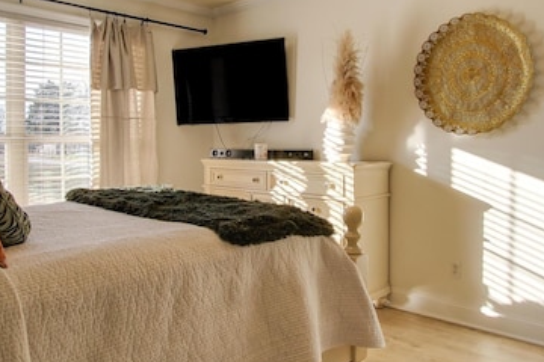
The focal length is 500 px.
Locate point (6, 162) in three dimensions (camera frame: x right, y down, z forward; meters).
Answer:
(-1.90, -0.15, 3.74)

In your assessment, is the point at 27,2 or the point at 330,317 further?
the point at 27,2

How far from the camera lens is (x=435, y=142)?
129 inches

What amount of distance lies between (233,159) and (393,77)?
1.50 m

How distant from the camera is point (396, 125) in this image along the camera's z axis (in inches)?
137

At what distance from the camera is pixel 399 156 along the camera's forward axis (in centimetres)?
349

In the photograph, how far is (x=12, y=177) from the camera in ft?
12.4

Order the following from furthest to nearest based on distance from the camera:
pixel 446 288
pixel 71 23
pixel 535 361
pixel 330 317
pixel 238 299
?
1. pixel 71 23
2. pixel 446 288
3. pixel 535 361
4. pixel 330 317
5. pixel 238 299

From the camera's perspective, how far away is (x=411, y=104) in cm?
337

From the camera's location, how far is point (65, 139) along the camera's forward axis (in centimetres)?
402

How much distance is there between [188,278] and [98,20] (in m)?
3.17

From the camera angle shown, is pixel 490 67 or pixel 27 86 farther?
pixel 27 86

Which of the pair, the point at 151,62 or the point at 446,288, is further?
the point at 151,62

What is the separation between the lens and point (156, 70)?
4.47 m

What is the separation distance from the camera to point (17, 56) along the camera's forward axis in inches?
147

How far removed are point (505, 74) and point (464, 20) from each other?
1.48ft

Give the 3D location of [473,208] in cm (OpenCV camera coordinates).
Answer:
(130, 18, 311)

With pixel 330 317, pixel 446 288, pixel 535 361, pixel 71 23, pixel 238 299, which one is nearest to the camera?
pixel 238 299

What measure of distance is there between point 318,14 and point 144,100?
165 centimetres

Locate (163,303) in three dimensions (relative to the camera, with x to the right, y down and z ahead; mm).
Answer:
(-318, 364, 1547)

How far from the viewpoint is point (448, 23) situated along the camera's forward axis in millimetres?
3103

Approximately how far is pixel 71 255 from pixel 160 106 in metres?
3.21

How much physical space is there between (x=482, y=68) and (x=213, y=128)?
107 inches
